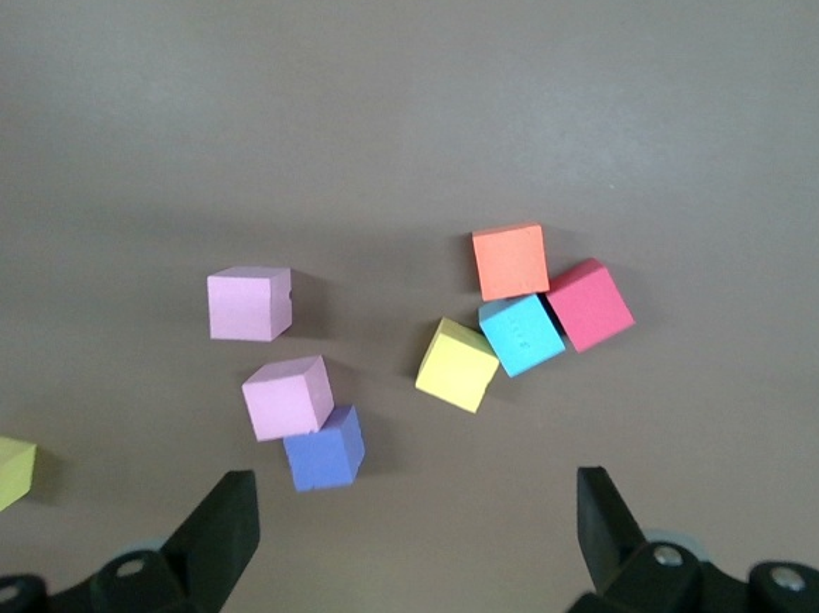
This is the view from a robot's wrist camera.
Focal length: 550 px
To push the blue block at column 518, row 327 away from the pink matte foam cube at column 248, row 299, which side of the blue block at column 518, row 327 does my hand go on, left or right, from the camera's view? Left
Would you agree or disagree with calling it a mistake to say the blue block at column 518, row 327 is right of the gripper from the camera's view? Disagree
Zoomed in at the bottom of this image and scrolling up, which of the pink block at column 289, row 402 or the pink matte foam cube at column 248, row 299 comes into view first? The pink block
